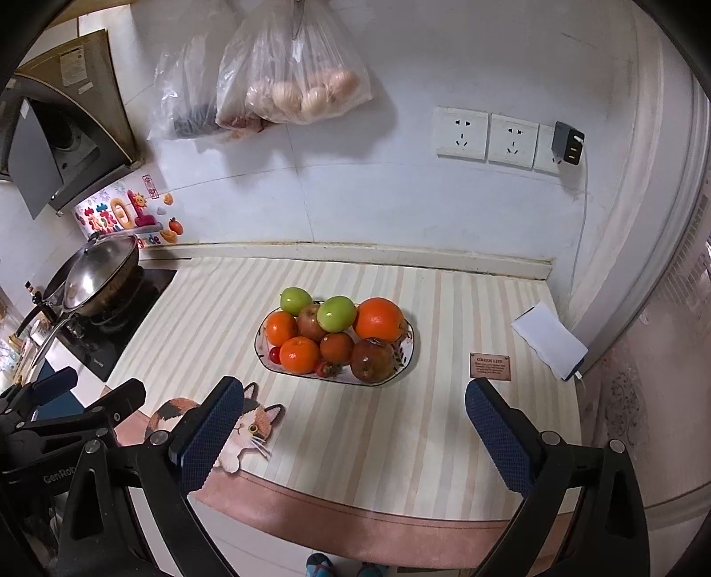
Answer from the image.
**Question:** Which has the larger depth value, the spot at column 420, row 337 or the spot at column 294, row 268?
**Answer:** The spot at column 294, row 268.

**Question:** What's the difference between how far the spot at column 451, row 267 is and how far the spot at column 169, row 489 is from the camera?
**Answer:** ~21.0 in.

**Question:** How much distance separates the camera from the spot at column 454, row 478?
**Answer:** ~12.0 in.

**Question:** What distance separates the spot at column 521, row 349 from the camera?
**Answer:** ~16.8 in.

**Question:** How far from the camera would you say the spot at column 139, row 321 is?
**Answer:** ~23.0 in.

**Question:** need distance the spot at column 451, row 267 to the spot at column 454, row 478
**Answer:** ~16.9 in.

